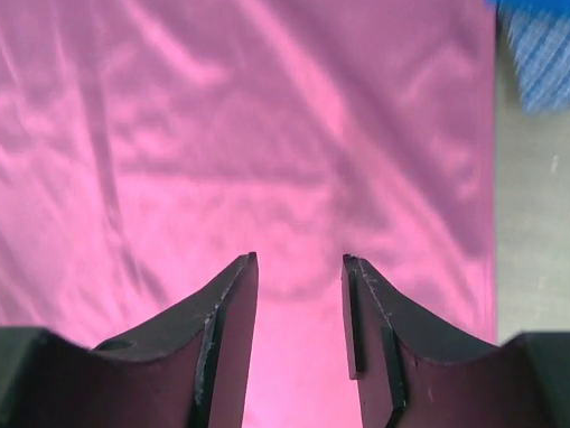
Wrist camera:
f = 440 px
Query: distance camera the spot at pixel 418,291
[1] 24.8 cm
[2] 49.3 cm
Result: 1
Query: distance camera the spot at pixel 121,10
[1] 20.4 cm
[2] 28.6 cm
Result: 2
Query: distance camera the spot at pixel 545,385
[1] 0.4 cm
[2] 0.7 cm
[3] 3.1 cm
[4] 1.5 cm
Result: 3
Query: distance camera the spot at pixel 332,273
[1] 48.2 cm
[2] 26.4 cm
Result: 2
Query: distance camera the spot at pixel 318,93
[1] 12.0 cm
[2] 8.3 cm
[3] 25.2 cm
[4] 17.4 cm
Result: 3
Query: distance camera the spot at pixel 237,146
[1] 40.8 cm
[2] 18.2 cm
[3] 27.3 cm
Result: 3
